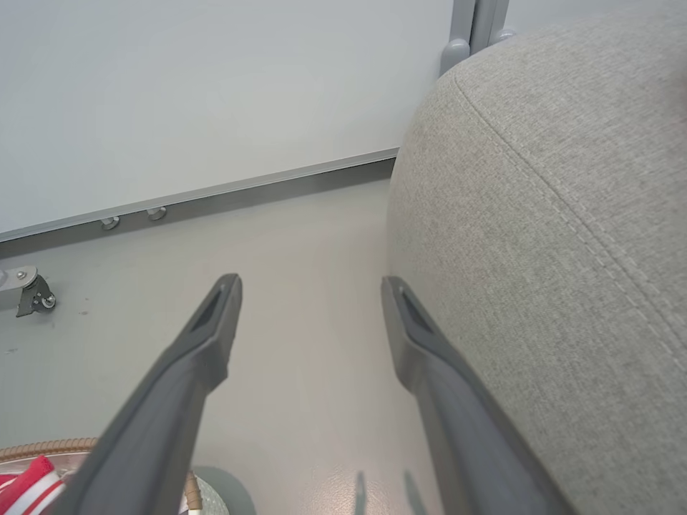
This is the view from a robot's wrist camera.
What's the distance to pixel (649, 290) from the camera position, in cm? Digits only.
14.1
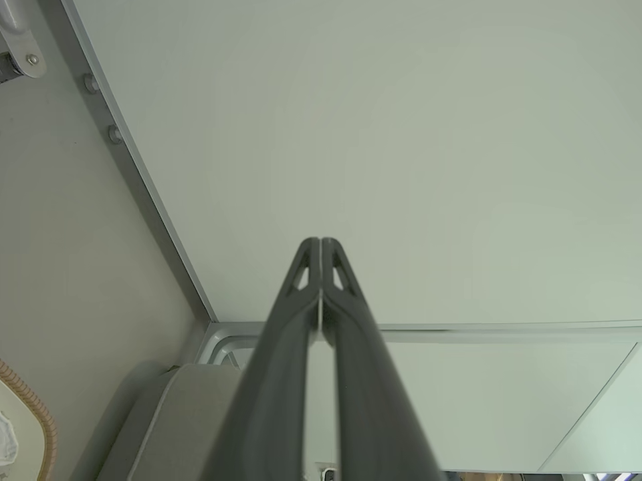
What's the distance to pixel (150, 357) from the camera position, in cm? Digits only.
73.8
